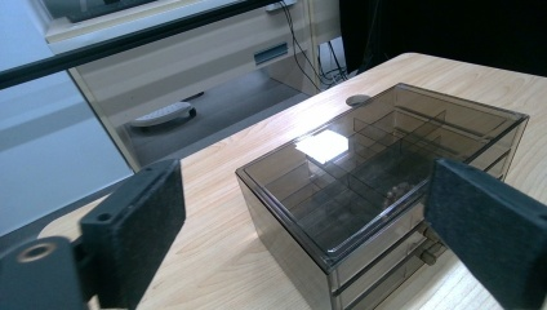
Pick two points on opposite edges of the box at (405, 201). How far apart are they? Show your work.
Physical size ≈ 16.7 cm
Opposite edges: (356, 107), (435, 257)
Size in the image = √((435 − 356)² + (257 − 107)²) = 170 px
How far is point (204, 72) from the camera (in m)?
1.383
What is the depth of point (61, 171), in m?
1.176
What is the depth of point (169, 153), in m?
1.550
